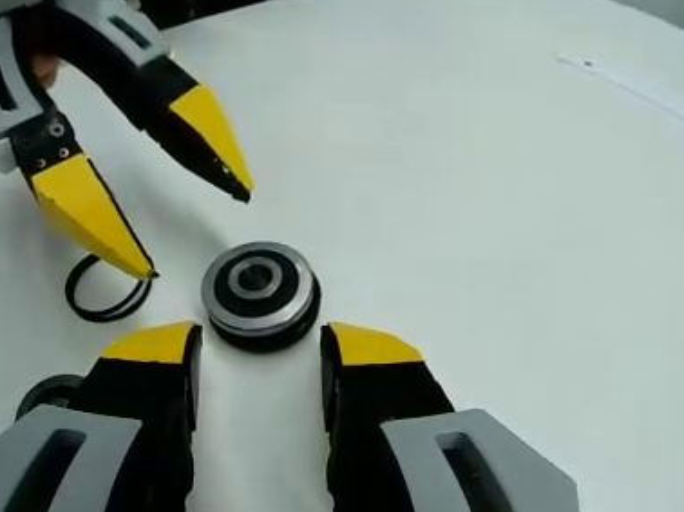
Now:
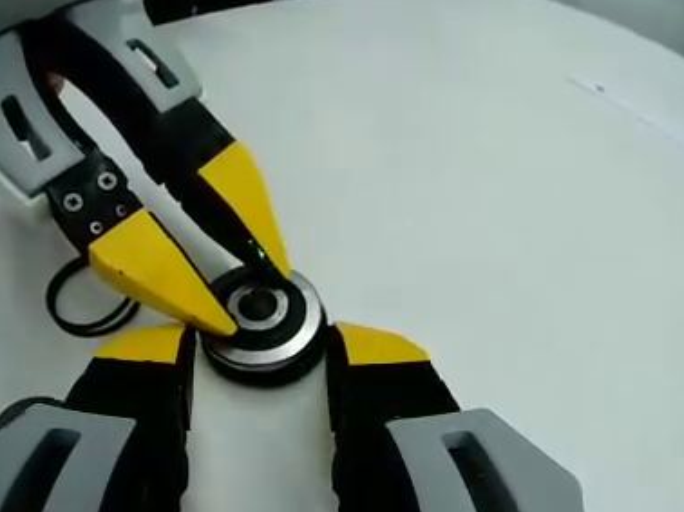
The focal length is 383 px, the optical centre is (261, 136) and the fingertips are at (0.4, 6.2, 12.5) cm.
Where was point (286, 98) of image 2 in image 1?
[280, 93]
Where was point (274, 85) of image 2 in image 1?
[268, 82]
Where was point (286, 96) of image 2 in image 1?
[280, 91]
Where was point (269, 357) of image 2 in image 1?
[264, 323]
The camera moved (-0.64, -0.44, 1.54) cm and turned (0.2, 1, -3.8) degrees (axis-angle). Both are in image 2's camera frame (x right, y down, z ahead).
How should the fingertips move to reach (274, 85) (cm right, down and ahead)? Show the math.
Same point in image 1: (268, 82)
Lens distortion: small
Without the rotation = (268, 82) rotated by (-0.2, -1, 3.8) degrees = (265, 84)
Shift in x = 265 - 274 = -9 px, too small to triangulate
Depth by eye ≈ 31.5 cm
Right of the camera = (x - centre x) * depth / focal length = (274 - 261) * 31.5 / 383 = 1.1 cm
Down from the camera = (y - centre y) * depth / focal length = (85 - 136) * 31.5 / 383 = -4.2 cm
From the fingertips = (right, down, depth) - fingertips = (1.1, -4.2, 31.5) - (0.4, 6.2, 12.5) = (0.7, -10.4, 19.0) cm
Between the fingers? no
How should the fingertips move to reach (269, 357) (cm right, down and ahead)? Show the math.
Same point in image 1: (264, 323)
Lens distortion: too large to triangulate
Depth by eye ≈ 10.2 cm
Right of the camera ≈ 0.2 cm
Down from the camera ≈ 6.7 cm
From the fingertips = (right, down, depth) - fingertips = (0.2, 6.7, 10.2) - (0.4, 6.2, 12.5) = (-0.2, 0.5, -2.3) cm
Between the fingers? yes
